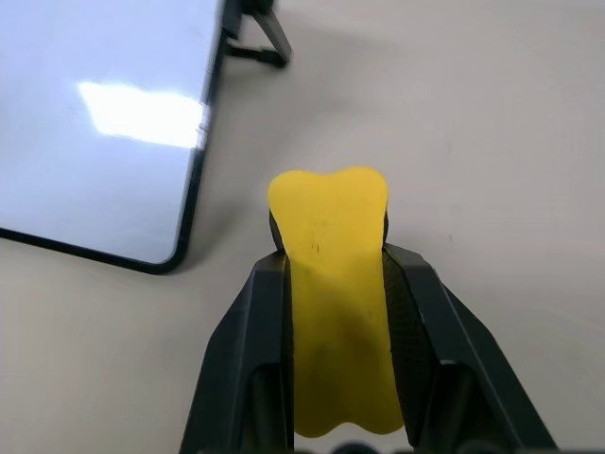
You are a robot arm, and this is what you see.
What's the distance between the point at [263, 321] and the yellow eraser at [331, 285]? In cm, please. 2.7 cm
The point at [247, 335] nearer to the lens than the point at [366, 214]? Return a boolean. true
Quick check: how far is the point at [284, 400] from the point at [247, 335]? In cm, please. 1.3 cm
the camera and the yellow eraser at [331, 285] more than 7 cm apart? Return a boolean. true
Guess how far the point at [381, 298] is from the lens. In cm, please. 8.8 cm
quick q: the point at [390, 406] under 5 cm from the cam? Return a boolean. false
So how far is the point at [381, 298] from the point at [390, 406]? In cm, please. 2.5 cm
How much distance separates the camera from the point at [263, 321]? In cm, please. 6.7 cm
